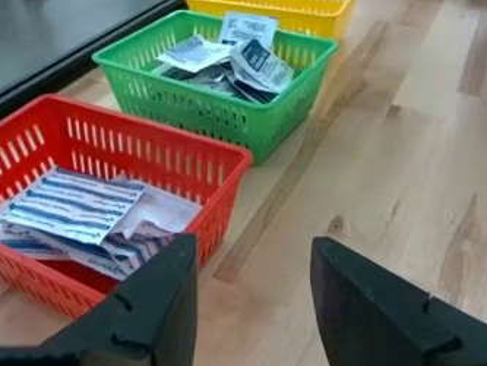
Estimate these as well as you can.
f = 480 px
<question>Picture the gripper moving 10 centimetres forward the way it points: would its fingertips end up short of the red basket near 62,132? Return a boolean.</question>
<answer>true</answer>
<question>To move the green basket near 250,125 onto the spot where the red basket near 62,132 is, which way and how far in camera left/right, up/down and forward/back?</question>
<answer>left: 12.4 centimetres; down: 0.5 centimetres; back: 0.1 centimetres</answer>
